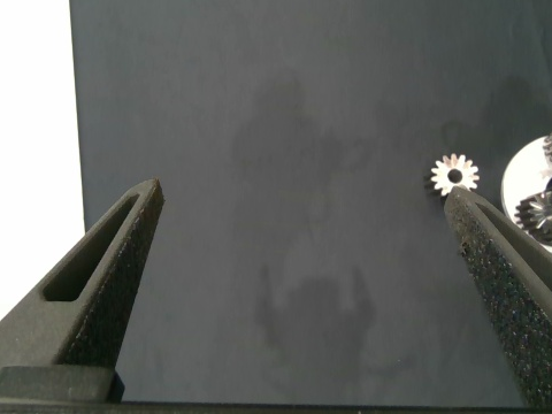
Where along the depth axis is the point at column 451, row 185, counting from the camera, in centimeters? Approx. 41.0cm
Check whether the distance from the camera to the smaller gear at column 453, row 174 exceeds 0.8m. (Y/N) N
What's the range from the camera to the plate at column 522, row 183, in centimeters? Approx. 42.1cm
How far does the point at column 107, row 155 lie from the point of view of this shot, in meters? Approx. 0.488m
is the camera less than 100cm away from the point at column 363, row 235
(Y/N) Y
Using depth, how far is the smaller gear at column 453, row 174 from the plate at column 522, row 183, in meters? Approx. 0.081m
